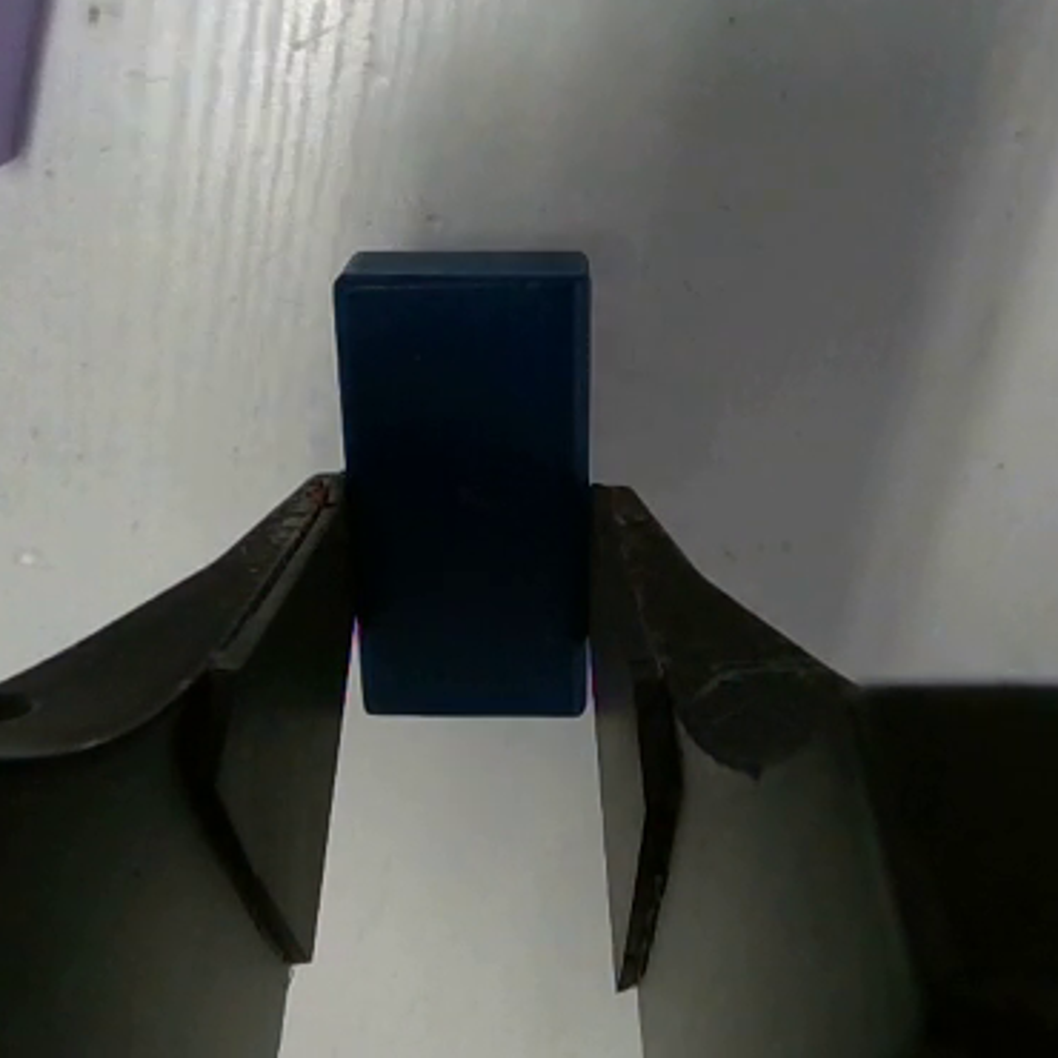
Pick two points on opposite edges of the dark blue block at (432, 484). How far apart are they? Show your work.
Real span ≈ 3.0 cm
Opposite edges: (347, 484), (587, 484)
Span in the image = 587 - 347 = 240 px
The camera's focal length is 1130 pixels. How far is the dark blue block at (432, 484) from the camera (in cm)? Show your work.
Depth = focal length · real span / span in the image = 1130 · 3.0 / 240 = 14.1 cm
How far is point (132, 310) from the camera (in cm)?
16.9
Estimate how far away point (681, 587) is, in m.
0.10
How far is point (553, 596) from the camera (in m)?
0.15
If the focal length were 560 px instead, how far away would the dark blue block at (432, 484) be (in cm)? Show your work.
Depth = focal length · real span / span in the image = 560 · 3.0 / 240 = 7.0 cm
